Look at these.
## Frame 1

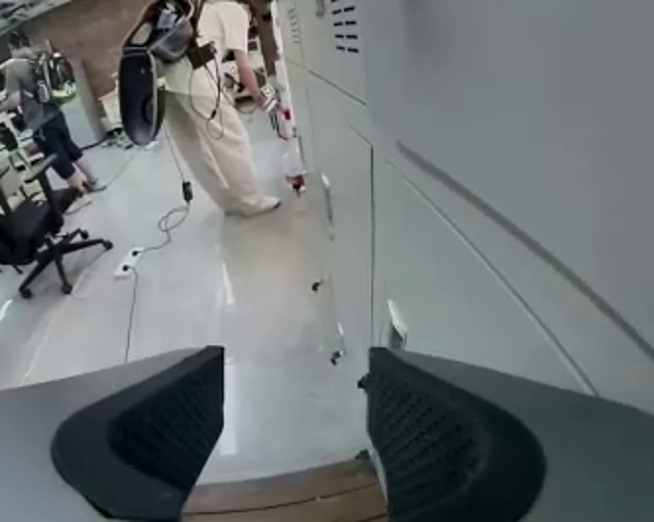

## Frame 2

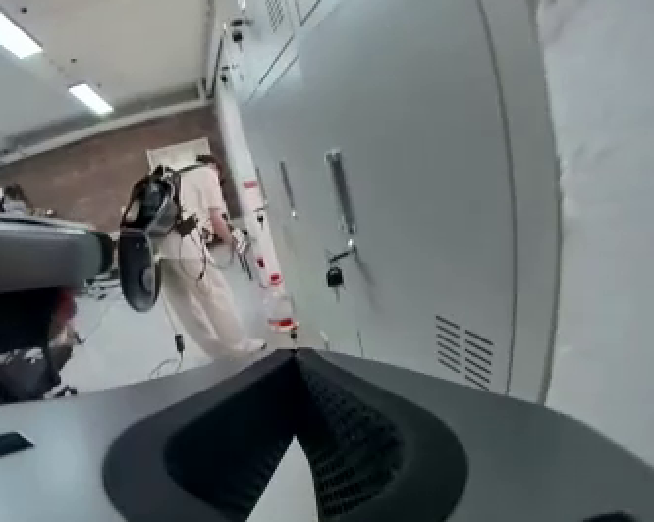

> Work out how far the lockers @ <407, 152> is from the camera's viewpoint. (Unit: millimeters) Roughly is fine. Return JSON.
{"result_mm": 234}
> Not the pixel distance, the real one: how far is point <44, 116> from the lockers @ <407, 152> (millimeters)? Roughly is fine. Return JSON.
{"result_mm": 5126}
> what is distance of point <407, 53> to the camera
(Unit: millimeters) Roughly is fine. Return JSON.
{"result_mm": 185}
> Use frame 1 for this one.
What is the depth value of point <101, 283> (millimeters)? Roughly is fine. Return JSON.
{"result_mm": 1507}
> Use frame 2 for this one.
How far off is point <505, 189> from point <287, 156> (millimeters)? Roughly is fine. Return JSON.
{"result_mm": 443}
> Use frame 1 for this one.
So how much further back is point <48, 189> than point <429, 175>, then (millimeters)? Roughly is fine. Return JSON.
{"result_mm": 1066}
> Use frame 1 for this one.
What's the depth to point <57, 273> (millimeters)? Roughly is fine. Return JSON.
{"result_mm": 1589}
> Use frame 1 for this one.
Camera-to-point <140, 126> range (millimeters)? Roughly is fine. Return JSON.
{"result_mm": 1146}
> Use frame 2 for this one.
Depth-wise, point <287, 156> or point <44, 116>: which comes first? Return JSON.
{"result": "point <287, 156>"}
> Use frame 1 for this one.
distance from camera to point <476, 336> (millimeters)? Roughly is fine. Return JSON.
{"result_mm": 151}
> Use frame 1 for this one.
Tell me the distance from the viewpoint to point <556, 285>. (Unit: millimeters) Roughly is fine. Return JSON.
{"result_mm": 87}
